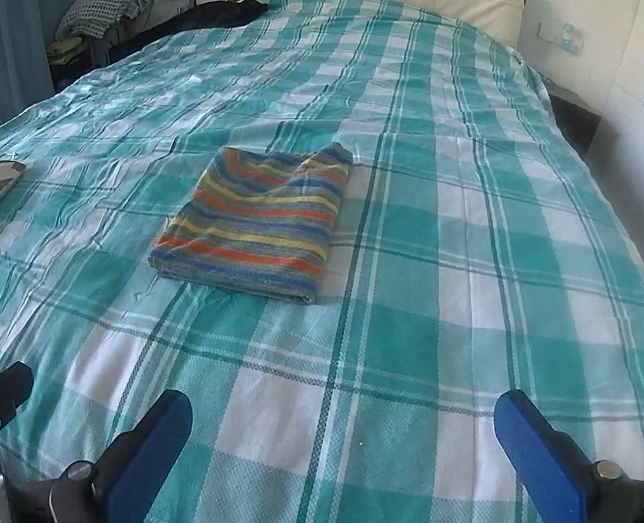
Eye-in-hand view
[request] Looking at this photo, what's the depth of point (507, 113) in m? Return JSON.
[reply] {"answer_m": 0.805}
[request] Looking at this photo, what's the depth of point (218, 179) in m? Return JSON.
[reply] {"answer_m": 0.449}
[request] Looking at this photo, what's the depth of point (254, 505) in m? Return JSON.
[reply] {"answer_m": 0.207}
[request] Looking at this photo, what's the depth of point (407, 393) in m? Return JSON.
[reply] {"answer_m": 0.277}
